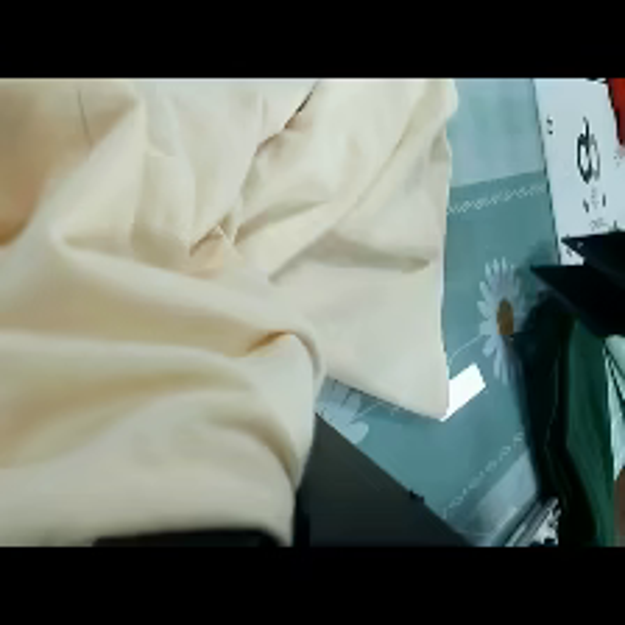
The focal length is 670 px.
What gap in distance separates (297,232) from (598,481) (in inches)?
20.88

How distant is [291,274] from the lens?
396 mm

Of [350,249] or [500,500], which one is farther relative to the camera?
[500,500]

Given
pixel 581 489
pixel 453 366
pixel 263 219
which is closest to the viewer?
pixel 263 219

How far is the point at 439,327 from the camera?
507 millimetres

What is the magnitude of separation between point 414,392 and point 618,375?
1.955 feet

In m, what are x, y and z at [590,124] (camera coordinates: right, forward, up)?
(0.404, 0.905, 0.270)

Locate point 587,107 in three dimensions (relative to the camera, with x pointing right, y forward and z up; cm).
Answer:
(39.8, 90.2, 29.1)

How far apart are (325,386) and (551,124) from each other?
0.543 meters

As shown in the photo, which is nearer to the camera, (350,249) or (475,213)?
(350,249)

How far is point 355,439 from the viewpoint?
17.02 inches

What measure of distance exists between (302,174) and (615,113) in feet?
2.698

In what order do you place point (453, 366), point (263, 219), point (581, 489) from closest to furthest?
point (263, 219), point (453, 366), point (581, 489)

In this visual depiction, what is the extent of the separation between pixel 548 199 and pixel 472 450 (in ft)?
1.122

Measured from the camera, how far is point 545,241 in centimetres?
74.4

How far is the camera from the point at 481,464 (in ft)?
1.890

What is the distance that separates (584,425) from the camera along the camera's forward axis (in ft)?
2.343

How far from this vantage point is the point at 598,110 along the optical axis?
3.087 feet

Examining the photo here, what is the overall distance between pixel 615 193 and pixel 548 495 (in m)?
0.522

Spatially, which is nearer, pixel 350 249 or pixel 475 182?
pixel 350 249

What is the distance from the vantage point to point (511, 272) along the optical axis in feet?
2.172

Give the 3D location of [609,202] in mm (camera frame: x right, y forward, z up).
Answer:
(455, 958, 173)

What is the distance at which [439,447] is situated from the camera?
51.9 centimetres
